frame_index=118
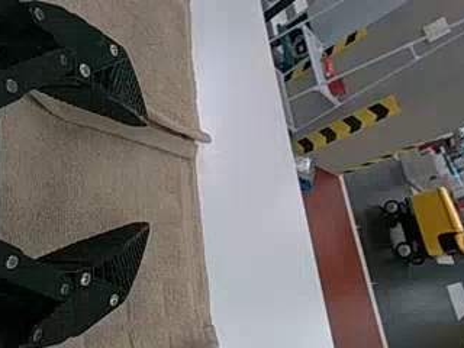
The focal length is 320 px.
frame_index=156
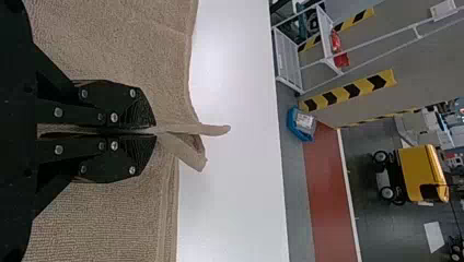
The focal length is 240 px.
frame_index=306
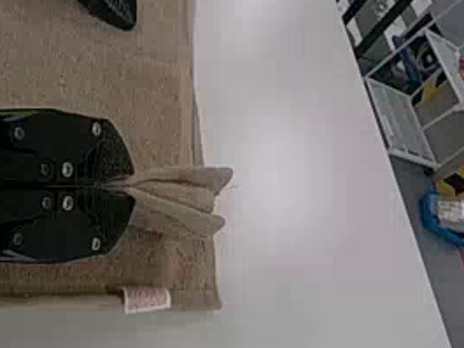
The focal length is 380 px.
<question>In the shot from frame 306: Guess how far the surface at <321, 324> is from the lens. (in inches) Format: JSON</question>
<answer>{"result_in": 11}</answer>
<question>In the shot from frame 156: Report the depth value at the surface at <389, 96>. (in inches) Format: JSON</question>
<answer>{"result_in": 80}</answer>
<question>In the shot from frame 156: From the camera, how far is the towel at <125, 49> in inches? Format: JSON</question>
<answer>{"result_in": 10}</answer>
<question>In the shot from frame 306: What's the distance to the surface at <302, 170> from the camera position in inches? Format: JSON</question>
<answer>{"result_in": 15}</answer>
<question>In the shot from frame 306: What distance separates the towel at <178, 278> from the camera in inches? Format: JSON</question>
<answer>{"result_in": 10}</answer>
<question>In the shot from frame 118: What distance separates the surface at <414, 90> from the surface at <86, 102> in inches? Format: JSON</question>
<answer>{"result_in": 84}</answer>
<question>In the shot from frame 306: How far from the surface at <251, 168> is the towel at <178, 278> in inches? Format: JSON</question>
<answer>{"result_in": 5}</answer>
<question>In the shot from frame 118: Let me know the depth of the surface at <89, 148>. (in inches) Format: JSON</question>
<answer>{"result_in": 9}</answer>
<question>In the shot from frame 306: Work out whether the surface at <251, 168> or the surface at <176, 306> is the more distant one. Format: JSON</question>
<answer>{"result": "surface at <251, 168>"}</answer>
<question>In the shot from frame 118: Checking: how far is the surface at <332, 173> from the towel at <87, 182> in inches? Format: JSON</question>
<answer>{"result_in": 111}</answer>
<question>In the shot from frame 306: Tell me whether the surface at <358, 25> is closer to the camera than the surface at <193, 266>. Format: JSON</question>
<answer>{"result": false}</answer>
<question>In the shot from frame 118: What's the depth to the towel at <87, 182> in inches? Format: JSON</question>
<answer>{"result_in": 9}</answer>
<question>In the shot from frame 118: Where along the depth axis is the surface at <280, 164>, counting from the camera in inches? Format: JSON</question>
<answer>{"result_in": 18}</answer>
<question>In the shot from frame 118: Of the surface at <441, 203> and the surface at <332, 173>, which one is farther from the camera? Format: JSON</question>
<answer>{"result": "surface at <441, 203>"}</answer>
